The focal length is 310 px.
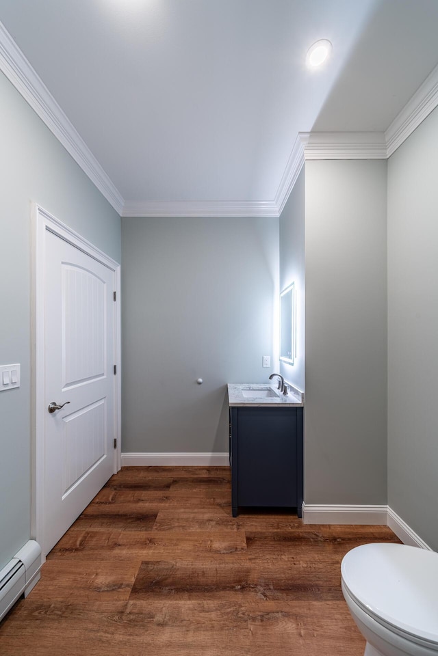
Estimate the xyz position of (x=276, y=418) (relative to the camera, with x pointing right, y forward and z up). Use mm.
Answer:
(407, 2217, -646)

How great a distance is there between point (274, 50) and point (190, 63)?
1.35ft

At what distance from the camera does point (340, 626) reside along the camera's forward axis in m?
1.40

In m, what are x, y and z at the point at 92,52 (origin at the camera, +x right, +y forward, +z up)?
(-0.60, 1.48, 1.32)

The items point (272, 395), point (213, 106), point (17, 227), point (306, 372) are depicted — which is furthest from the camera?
point (272, 395)

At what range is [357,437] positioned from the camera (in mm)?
2148

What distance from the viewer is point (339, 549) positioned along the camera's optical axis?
6.22 ft

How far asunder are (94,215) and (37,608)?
8.06 ft

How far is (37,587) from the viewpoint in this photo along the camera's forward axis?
1608 mm

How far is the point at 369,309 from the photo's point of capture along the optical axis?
215cm

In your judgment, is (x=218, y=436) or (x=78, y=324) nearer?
(x=78, y=324)

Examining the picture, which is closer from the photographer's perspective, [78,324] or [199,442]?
[78,324]

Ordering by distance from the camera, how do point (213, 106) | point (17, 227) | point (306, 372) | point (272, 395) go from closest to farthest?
1. point (17, 227)
2. point (213, 106)
3. point (306, 372)
4. point (272, 395)

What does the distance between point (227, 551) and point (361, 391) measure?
4.36 ft

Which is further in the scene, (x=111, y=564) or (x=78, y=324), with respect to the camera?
(x=78, y=324)

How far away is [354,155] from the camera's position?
7.04ft

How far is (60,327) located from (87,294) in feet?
1.57

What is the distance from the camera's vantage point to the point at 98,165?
8.01ft

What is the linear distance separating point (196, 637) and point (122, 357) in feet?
7.38

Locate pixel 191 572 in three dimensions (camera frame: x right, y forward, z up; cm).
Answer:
(-15, 171, -135)

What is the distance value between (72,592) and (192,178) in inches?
114

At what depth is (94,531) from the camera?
2.07 meters

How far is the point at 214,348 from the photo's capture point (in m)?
3.16
